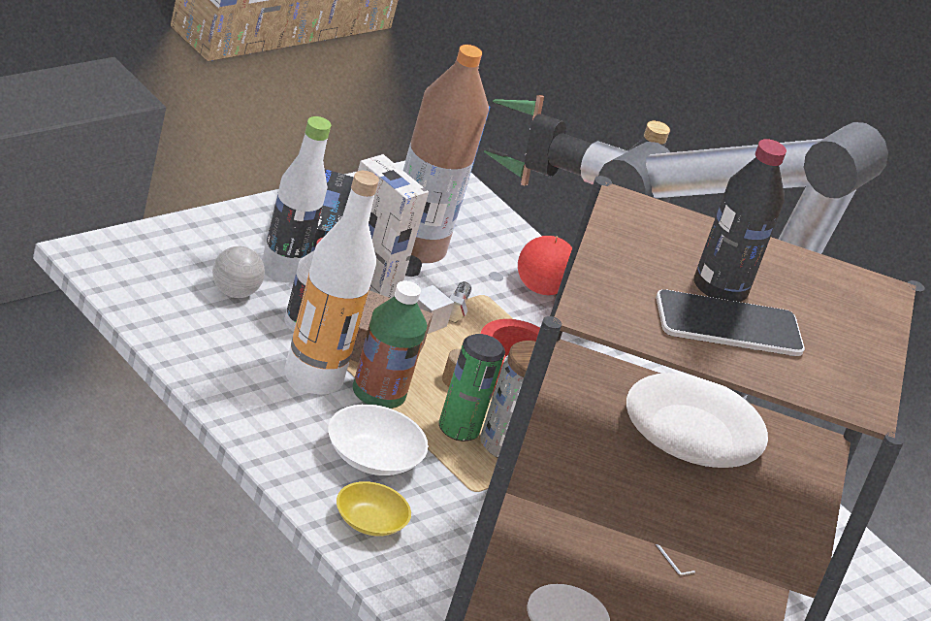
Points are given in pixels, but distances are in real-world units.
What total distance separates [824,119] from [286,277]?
2.68m

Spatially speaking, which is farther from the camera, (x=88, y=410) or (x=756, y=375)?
(x=88, y=410)

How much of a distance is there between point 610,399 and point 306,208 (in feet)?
1.86

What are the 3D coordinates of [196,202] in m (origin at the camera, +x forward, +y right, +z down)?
(4.883, -0.516, -0.207)

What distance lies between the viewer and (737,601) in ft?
9.91

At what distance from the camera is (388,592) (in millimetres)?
2897

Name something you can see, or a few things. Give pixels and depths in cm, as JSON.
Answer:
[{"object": "bottle", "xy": [335, 296], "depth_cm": 307.4}]

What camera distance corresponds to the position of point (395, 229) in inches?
128.35

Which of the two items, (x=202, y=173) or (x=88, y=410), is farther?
(x=202, y=173)

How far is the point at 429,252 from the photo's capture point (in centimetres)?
344.2

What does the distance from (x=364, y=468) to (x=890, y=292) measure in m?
0.66

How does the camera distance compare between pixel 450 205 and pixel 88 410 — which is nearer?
pixel 450 205

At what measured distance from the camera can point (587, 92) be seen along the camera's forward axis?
18.369 feet

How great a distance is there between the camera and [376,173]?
10.695 feet

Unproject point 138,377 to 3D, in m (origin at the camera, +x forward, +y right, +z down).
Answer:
(4.406, -0.566, 0.117)

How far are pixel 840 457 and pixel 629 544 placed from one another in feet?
0.96

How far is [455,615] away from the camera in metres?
2.82

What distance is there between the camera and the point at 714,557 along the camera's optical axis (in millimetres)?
2719
